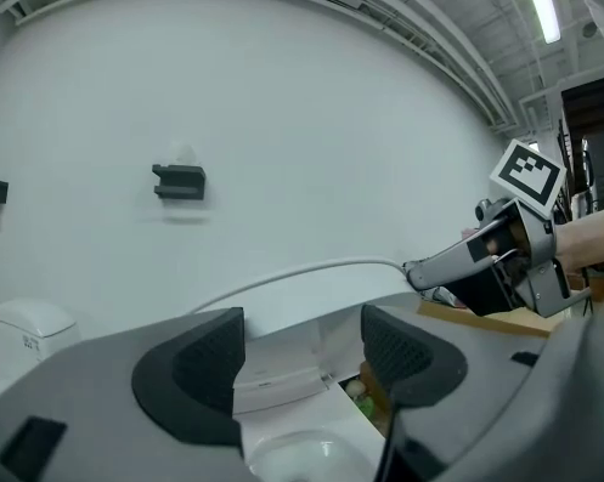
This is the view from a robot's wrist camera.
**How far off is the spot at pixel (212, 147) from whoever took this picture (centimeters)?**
61.7 cm

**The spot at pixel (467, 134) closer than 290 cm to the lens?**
Yep

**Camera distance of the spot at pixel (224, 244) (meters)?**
0.660 m

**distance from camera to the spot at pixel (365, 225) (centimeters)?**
87.2 cm

